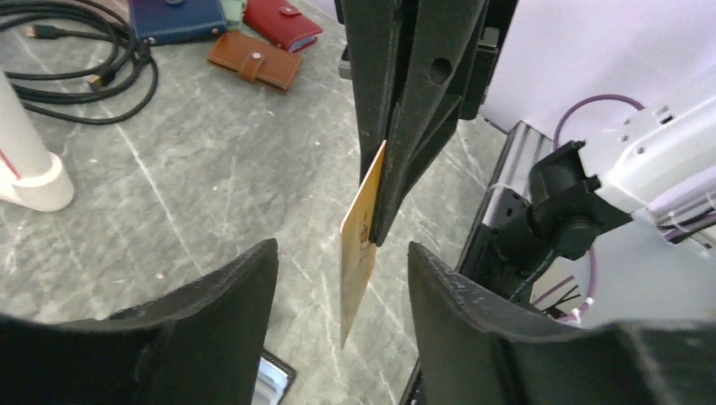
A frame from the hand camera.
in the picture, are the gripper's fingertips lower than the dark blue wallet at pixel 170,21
Yes.
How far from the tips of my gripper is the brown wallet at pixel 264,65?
Measured from the fingertips, the brown wallet at pixel 264,65 is 374 mm away.
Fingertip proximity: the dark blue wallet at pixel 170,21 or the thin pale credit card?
Comparing the dark blue wallet at pixel 170,21 with the thin pale credit card, the fingertips are nearer to the thin pale credit card.
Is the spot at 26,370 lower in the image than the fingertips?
Yes.
